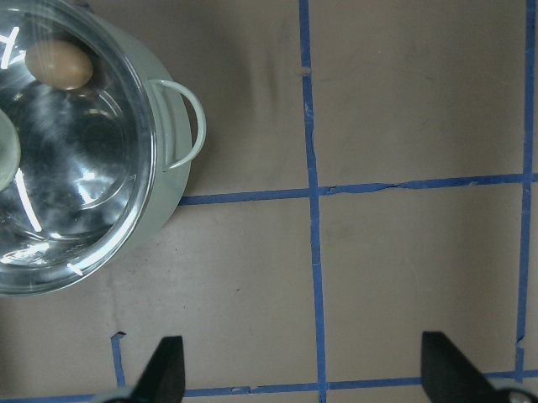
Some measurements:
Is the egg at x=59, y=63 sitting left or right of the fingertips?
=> From what I can see, left.
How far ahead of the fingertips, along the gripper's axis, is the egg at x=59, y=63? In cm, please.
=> Roughly 20.8 cm ahead of the tips.
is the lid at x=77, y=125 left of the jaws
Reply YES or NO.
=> YES
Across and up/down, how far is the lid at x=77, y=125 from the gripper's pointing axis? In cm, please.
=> It's 20.5 cm left and 10.7 cm up.
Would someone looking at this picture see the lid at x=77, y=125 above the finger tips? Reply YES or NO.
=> YES.
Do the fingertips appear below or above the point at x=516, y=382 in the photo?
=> The fingertips appear above the point at x=516, y=382 in the photo.
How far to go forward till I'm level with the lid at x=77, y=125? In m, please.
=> 0.241 m more.
